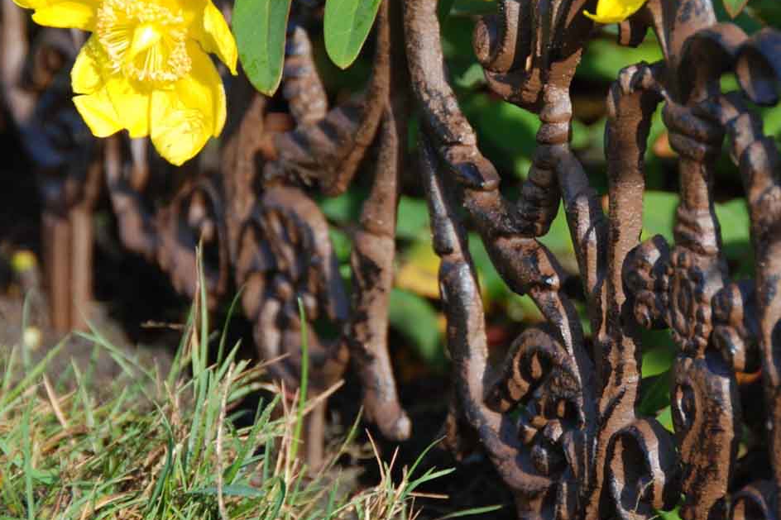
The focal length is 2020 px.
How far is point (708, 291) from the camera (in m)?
0.400
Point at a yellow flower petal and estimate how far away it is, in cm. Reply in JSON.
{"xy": [189, 112], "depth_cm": 47.9}
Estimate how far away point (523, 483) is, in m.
0.462
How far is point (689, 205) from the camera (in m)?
0.405
